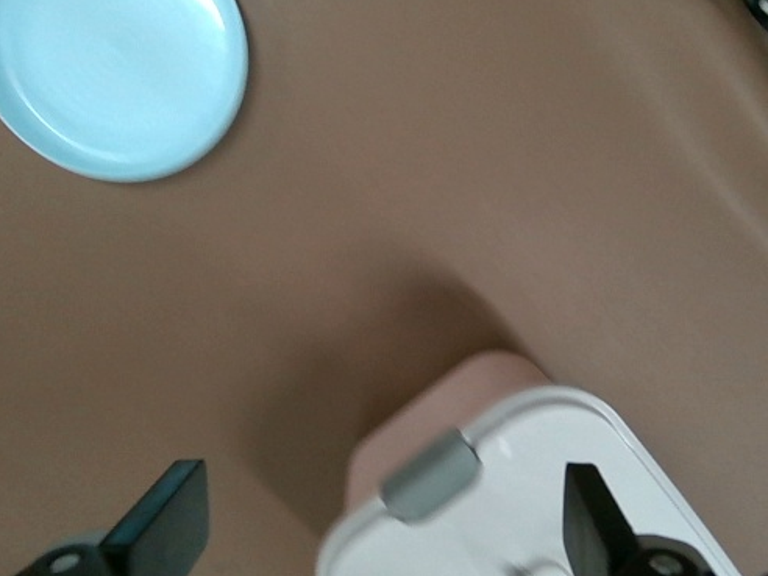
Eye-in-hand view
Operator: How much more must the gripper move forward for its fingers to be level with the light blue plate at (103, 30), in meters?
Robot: 0.285 meters
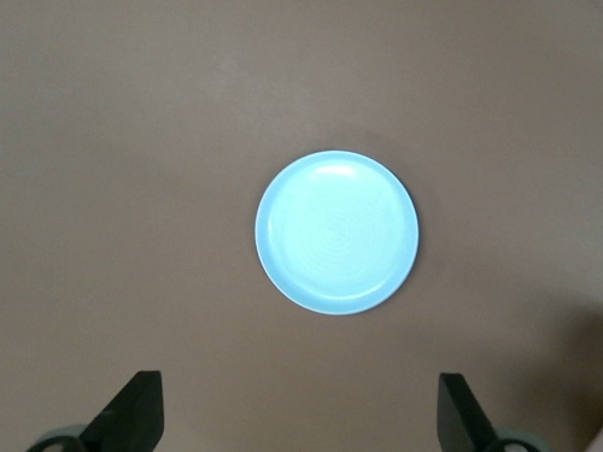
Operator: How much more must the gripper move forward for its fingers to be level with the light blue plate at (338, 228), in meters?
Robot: 0.383 meters
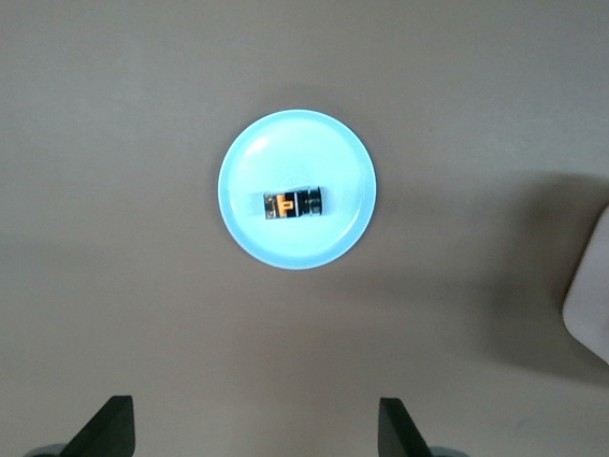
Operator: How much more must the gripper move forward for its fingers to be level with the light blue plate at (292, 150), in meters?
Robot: 0.346 meters
